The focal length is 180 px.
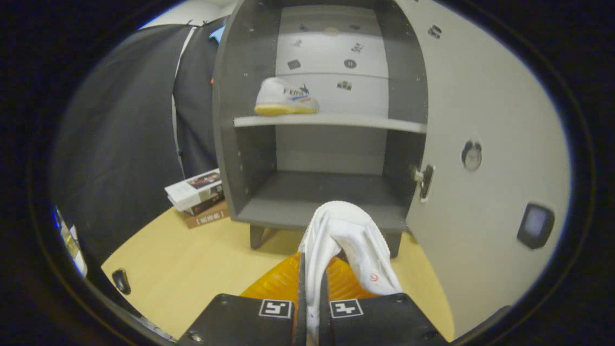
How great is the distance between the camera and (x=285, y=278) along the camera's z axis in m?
0.10

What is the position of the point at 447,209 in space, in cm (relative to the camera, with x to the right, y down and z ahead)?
(18.2, 5.1, 16.7)

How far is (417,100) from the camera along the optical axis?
25.2 cm

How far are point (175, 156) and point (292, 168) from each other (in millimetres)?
712

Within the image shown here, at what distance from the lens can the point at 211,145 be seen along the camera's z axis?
77.3 centimetres

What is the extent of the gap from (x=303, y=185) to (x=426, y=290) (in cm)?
42.8

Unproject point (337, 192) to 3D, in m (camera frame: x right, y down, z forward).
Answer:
(0.073, 0.054, 0.414)

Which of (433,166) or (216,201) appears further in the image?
(216,201)

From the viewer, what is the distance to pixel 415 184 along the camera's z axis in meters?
0.27

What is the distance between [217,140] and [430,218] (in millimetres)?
379

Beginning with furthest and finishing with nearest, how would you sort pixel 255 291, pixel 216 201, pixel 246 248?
pixel 216 201 > pixel 246 248 > pixel 255 291

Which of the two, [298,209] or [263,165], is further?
[263,165]

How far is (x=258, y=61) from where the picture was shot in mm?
343

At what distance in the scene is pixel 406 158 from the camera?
32.7 centimetres

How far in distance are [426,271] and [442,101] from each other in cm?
39.3

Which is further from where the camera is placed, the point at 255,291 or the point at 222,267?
the point at 222,267

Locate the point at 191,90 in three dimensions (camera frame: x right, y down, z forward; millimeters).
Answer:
(-623, -530, 680)

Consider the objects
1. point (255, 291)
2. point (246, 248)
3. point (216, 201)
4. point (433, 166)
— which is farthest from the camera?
point (216, 201)

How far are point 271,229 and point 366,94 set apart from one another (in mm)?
539

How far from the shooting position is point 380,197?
1.255 feet

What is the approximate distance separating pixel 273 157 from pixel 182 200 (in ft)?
1.05

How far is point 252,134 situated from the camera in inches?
15.12

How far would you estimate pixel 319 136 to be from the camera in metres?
0.52
